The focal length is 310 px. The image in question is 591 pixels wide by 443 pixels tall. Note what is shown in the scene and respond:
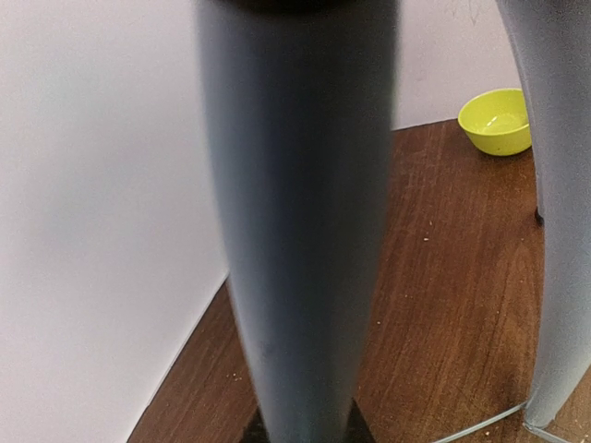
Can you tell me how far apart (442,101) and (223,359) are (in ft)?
1.82

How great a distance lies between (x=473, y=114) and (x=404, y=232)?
0.630ft

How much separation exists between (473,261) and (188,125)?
1.561ft

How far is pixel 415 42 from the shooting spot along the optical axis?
436 mm

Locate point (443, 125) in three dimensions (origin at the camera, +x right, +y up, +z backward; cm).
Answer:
(22.4, 16.9, -44.4)

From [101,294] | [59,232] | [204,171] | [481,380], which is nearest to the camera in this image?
[481,380]

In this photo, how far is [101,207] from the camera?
0.39 m

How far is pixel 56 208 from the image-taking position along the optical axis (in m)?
0.34

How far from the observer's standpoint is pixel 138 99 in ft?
1.41

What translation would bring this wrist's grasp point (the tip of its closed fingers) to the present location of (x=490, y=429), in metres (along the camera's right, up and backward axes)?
(0.135, -0.091, -0.072)

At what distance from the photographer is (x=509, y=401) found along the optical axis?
171 millimetres

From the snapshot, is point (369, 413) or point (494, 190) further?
point (494, 190)

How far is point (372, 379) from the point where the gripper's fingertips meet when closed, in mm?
188

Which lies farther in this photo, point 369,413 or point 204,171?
point 204,171

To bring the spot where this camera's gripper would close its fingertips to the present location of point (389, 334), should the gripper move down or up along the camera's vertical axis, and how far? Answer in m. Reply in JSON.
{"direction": "down", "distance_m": 0.045}

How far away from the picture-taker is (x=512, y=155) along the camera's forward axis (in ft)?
1.04

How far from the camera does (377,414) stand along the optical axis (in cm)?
22.6

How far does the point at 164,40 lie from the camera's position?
1.487 ft

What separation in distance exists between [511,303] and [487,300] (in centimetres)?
2.3

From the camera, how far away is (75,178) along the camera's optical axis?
1.192 feet

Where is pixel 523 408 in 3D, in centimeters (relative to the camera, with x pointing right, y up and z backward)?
(15.9, -12.8, -16.0)

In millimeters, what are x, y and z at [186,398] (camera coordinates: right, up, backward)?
(-158, -227, -360)

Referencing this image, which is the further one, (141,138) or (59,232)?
(141,138)

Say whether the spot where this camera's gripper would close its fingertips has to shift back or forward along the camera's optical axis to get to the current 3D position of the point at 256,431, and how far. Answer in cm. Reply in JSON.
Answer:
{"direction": "back", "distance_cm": 2.9}

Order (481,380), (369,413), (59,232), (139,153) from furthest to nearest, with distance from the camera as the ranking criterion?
(139,153), (59,232), (369,413), (481,380)

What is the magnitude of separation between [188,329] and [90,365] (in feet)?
0.57

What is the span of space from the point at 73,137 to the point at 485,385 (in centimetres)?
56.8
